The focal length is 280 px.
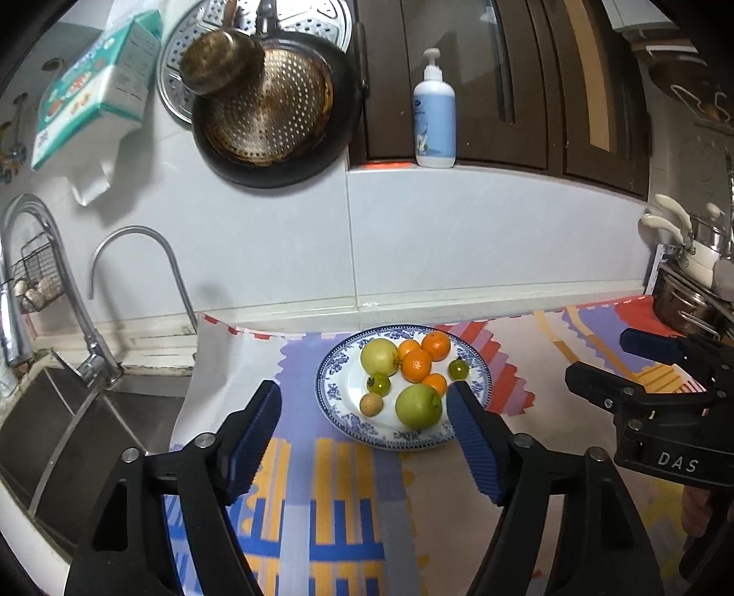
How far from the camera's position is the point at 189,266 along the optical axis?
0.38 m

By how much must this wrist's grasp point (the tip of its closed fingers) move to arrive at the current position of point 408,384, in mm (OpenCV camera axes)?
(56, 56, 208)

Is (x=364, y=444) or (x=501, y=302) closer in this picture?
(x=364, y=444)

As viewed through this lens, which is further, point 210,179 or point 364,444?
point 210,179

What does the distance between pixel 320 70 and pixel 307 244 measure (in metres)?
0.24

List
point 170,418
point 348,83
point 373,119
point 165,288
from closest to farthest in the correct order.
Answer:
point 348,83 → point 170,418 → point 373,119 → point 165,288

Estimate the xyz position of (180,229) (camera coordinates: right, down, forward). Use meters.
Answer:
(-0.281, -0.126, 0.353)

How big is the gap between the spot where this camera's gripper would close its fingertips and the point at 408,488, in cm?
16.3

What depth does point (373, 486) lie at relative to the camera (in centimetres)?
22.6

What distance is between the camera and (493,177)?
343 millimetres

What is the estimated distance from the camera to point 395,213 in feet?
1.21

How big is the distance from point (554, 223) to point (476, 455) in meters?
0.46

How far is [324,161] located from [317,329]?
0.25 metres

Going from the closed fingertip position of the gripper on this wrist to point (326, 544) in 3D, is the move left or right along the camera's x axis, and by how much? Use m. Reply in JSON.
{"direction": "left", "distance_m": 0.031}

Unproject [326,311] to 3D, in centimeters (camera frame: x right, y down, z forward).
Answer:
(-5.7, 0.0, 43.2)

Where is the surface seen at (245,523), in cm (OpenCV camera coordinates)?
(-10.8, 19.4, 18.7)

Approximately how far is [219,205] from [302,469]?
355 mm

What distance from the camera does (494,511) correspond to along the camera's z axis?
0.606 feet

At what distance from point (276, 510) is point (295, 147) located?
38.2 cm

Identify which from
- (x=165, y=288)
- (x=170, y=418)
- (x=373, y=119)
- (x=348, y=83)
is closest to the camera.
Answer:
(x=348, y=83)

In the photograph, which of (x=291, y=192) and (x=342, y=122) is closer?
(x=342, y=122)

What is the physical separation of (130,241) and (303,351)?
36.3 cm

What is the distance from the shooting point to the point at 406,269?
0.41m

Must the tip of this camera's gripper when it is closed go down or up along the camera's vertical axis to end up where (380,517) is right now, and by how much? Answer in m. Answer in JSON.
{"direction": "down", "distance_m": 0.144}

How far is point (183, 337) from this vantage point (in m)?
0.43

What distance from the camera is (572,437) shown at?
9.13 inches

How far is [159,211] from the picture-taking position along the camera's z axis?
334mm
